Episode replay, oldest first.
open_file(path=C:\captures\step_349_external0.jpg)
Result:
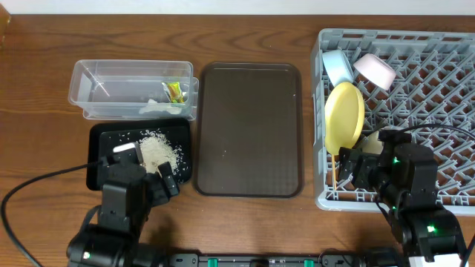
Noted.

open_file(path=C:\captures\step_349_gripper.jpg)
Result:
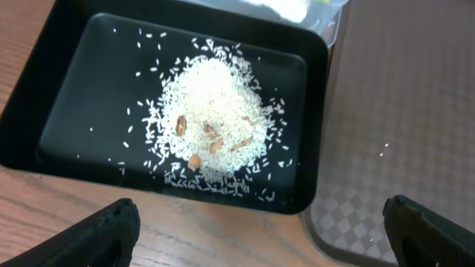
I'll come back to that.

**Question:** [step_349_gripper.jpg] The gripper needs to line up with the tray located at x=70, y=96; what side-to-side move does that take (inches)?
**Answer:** Left 7.5 in.

